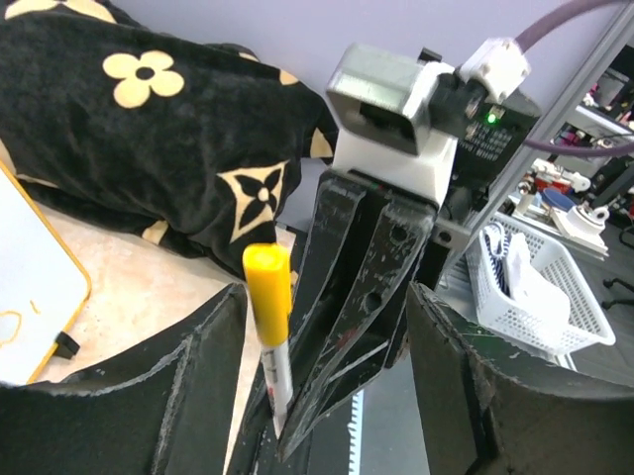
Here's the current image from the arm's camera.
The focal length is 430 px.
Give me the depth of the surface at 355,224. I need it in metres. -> 0.201 m
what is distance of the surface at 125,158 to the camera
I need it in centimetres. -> 61.9 cm
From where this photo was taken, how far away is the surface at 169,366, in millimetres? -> 79 mm
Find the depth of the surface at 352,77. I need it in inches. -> 6.7 in
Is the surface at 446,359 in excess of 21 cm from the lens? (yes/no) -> no
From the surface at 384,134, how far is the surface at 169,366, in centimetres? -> 13.9 cm
